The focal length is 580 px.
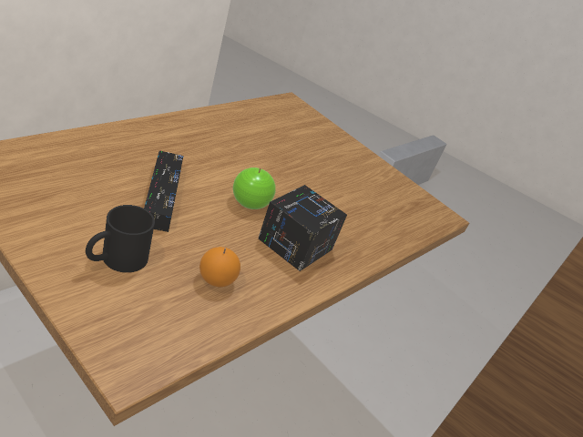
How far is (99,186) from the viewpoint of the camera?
105.8 centimetres

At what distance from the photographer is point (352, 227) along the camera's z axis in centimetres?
117.9

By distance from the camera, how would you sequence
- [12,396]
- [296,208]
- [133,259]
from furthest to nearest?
[12,396] > [296,208] > [133,259]

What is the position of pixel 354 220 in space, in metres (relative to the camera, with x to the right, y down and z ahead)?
(0.131, 0.005, 1.199)

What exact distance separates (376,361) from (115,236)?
1315 millimetres

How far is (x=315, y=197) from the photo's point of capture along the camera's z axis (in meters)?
1.065

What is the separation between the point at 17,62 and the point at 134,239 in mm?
756

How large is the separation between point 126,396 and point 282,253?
390 mm

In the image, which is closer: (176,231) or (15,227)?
(15,227)

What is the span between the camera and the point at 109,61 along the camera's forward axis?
153.8 cm

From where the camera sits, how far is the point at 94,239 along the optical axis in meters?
0.856

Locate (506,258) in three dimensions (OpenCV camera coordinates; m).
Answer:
(0.998, 0.184, 2.696)

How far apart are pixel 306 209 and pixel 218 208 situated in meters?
0.183

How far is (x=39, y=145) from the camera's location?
110.3cm

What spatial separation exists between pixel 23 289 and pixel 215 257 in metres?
0.284

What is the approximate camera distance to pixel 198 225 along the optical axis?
104.9 centimetres

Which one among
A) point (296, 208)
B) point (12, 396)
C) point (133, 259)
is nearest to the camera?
point (133, 259)

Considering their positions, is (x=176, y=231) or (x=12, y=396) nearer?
(x=176, y=231)

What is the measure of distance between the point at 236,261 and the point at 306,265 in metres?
0.162

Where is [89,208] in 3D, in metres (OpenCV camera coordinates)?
(-0.349, -0.017, 1.003)

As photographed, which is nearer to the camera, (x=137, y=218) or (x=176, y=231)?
(x=137, y=218)

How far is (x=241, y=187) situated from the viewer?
1.086m

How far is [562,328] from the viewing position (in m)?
1.298
